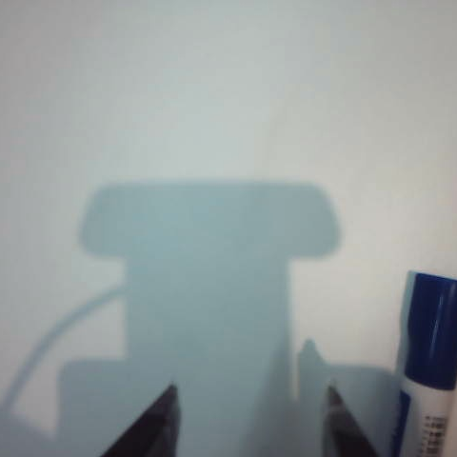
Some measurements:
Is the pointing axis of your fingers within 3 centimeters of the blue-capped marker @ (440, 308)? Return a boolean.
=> false
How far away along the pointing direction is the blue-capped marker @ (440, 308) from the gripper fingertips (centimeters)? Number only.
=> 3.3
